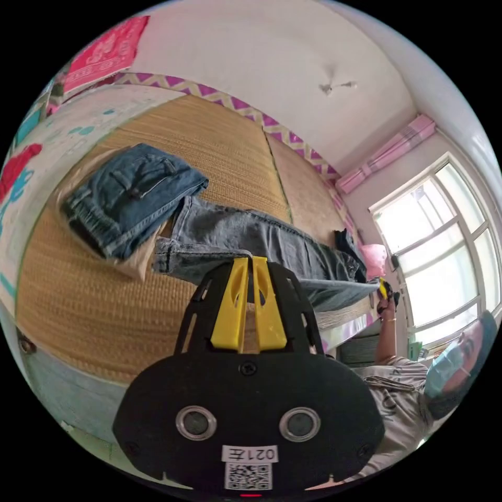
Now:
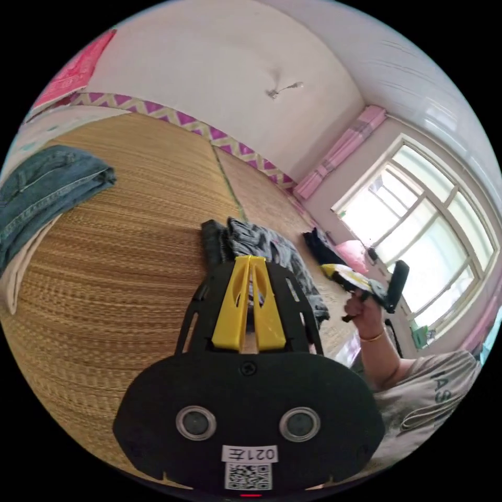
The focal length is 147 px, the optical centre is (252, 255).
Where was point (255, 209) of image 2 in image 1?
[299, 206]
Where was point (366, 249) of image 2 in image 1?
[390, 255]
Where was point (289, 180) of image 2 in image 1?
[333, 171]
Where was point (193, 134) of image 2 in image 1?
[246, 120]
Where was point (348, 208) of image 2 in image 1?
[384, 211]
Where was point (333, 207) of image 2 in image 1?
[371, 207]
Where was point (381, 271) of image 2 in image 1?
[399, 279]
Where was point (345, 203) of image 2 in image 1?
[382, 206]
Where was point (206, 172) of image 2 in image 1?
[263, 171]
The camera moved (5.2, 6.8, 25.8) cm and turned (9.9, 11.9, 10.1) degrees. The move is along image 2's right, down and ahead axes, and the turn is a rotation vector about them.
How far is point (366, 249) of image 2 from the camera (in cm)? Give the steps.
Same point in image 1: (390, 255)
Lens distortion: too large to triangulate
Estimated depth ≈ 168.3 cm
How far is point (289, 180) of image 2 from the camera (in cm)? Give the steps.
Same point in image 1: (333, 171)
Lens distortion: too large to triangulate
Estimated depth ≈ 249.6 cm
